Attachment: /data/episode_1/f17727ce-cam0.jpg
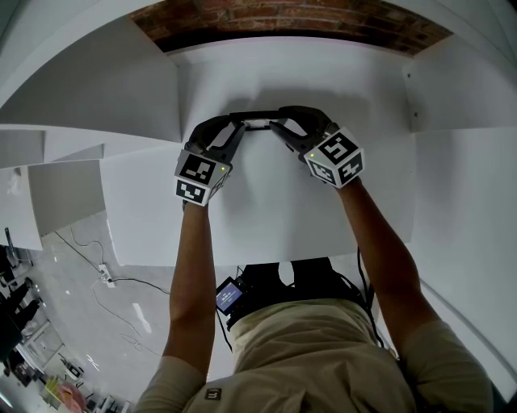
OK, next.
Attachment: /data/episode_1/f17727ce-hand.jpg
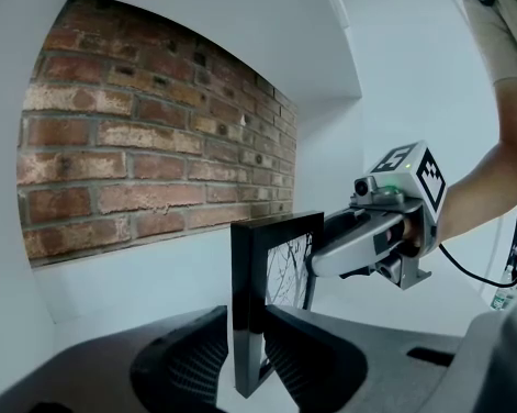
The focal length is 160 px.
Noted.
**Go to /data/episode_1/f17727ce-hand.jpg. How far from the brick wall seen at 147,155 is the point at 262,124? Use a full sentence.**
A straight line from the point at 262,124 to the brick wall seen at 147,155 would be 0.420 metres long.

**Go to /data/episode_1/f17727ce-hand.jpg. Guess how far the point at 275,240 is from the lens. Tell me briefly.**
The point at 275,240 sits 0.100 metres from the camera.

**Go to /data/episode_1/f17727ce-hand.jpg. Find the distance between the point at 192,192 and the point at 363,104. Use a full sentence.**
The point at 363,104 lies at a distance from the point at 192,192 of about 0.604 metres.

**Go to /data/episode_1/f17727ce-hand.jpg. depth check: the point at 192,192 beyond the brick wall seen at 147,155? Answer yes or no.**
yes

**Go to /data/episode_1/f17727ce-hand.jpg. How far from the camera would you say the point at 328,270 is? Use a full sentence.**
The range from the camera to the point at 328,270 is 0.133 metres.

